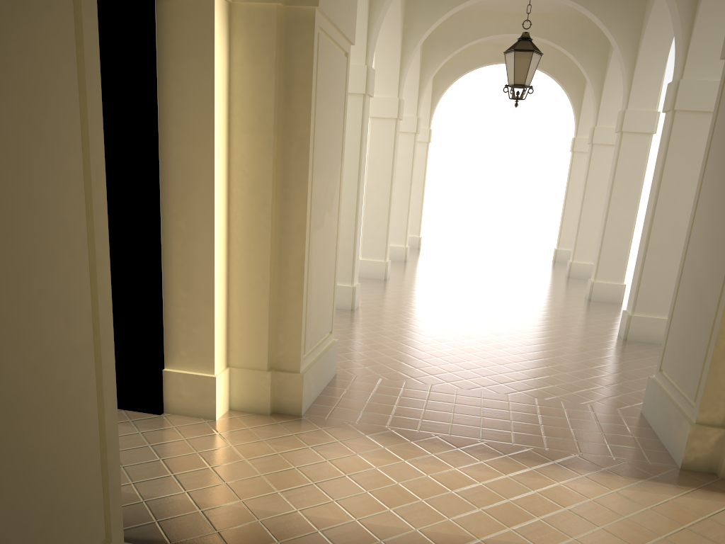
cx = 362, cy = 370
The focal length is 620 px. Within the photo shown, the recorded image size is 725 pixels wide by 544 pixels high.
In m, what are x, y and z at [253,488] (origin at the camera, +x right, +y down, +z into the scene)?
(-0.81, 0.88, 4.64)

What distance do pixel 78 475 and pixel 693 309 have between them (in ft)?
17.9

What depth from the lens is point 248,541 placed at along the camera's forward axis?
3.98 metres

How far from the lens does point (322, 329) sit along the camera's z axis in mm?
6709

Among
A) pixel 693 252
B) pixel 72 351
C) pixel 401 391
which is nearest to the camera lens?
pixel 72 351

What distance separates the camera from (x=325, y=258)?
645cm

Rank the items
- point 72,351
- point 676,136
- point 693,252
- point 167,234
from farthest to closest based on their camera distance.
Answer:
1. point 676,136
2. point 693,252
3. point 167,234
4. point 72,351

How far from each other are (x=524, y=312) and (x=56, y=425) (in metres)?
10.7

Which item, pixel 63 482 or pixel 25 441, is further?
pixel 63 482

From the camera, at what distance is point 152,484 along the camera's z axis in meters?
4.59

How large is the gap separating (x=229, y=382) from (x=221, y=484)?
1568 mm

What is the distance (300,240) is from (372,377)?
2280mm

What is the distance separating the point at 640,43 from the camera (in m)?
12.4

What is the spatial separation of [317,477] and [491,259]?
663 inches

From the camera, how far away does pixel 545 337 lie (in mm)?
10110

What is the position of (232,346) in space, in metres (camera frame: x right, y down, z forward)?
(-1.25, -0.23, 5.97)

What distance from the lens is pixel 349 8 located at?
19.7 feet

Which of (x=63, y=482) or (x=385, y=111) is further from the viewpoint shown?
(x=385, y=111)

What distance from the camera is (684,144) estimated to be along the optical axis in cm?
941

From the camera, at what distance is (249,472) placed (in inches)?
192

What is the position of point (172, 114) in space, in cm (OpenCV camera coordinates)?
(-158, -213, 515)

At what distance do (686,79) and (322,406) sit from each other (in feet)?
24.6
